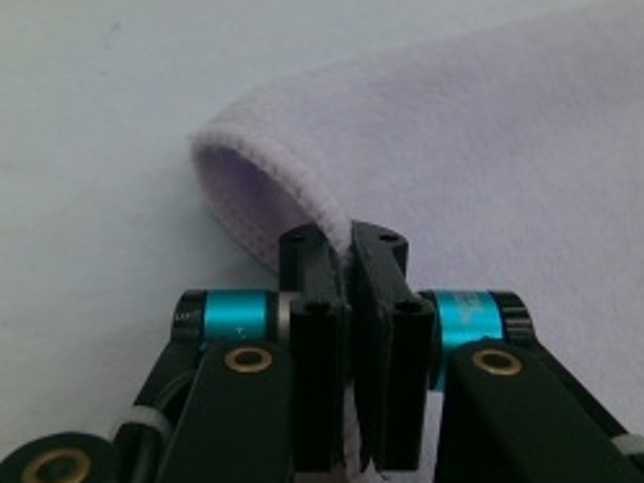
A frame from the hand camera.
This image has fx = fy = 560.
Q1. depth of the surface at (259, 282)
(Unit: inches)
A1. It's roughly 3.8 in from the lens.

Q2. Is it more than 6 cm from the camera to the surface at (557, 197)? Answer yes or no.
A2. yes

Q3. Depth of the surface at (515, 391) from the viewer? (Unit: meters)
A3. Estimated at 0.067 m.

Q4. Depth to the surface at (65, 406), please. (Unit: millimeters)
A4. About 92 mm.

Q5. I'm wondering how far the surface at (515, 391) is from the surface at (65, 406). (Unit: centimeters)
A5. Looks like 7.1 cm.

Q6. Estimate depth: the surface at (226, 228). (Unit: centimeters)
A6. Maybe 10.2 cm.

